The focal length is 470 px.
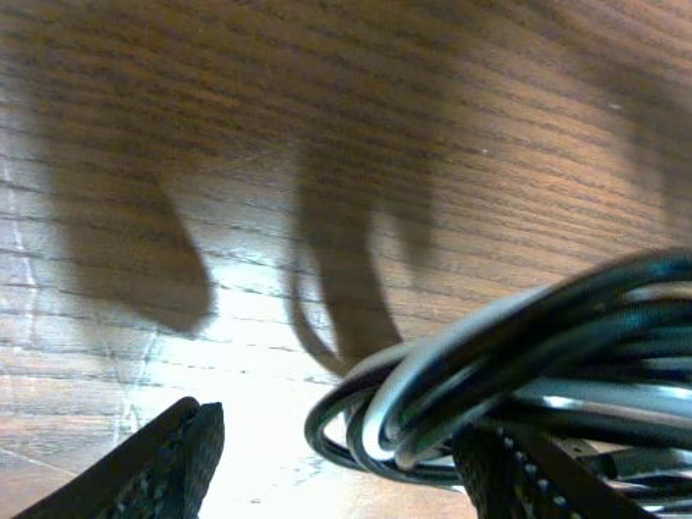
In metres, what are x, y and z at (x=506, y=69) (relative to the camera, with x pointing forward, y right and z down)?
(0.105, 0.036, -0.042)

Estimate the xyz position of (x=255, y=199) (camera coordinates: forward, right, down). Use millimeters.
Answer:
(101, -19, -13)

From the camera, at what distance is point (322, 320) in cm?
11.7

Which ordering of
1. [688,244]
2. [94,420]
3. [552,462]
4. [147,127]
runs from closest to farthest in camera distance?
[552,462], [147,127], [94,420], [688,244]

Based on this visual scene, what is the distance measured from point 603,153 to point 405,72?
59 mm

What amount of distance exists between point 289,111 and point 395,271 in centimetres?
4.7

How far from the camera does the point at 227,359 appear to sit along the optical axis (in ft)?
0.37

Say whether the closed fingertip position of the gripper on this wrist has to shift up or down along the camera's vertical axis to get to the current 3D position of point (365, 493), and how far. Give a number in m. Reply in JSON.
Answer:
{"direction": "down", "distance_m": 0.040}

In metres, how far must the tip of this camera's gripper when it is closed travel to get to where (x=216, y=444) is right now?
0.03

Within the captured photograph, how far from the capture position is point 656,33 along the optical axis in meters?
0.11

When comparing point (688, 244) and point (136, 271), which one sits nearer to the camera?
point (136, 271)

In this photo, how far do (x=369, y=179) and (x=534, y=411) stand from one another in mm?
58

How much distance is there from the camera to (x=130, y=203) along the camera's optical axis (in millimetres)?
94

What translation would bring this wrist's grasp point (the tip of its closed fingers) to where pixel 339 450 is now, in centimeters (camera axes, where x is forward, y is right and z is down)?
(3.6, 0.0, 2.0)

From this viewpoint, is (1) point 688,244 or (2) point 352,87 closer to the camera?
(2) point 352,87

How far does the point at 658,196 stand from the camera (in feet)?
0.43

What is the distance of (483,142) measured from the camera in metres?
0.11

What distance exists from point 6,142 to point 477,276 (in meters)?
0.11

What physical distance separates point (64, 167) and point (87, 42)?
23 mm

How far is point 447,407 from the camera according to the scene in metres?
0.09

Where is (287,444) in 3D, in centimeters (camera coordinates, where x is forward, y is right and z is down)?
(13.0, -1.6, 5.2)

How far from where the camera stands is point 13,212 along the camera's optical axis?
8.8cm

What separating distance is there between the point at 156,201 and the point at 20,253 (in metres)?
0.03

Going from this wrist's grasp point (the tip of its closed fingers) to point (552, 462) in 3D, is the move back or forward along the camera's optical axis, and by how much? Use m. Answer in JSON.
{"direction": "back", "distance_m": 0.028}

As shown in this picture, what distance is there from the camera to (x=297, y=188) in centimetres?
10.2

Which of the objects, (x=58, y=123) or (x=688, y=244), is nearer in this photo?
(x=58, y=123)

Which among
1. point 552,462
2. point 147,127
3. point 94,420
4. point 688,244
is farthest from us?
point 688,244
